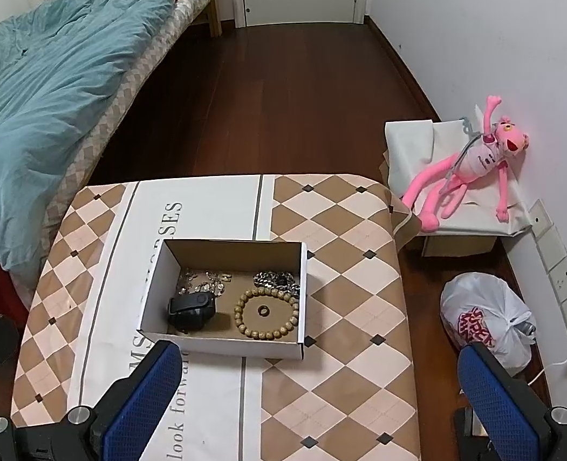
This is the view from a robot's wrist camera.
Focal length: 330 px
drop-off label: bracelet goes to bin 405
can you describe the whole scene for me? a table with a brown and white diamond-patterned cover has an open white box on it, holding a beaded bracelet, some metallic jewelry and a black item that looks like a watch. to the left is a bed with teal bedding, and to the right are a pink panther plush toy and a white plastic bag. the floor is dark wood, and two blue gripper fingers show at the bottom.
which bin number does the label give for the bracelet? the label says bin 405.
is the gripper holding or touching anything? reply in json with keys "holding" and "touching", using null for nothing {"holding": null, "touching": null}
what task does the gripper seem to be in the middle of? it looks like it's about to pick something out of or sort the accessories on the table.
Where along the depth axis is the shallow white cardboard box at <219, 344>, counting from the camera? Around 33 cm.
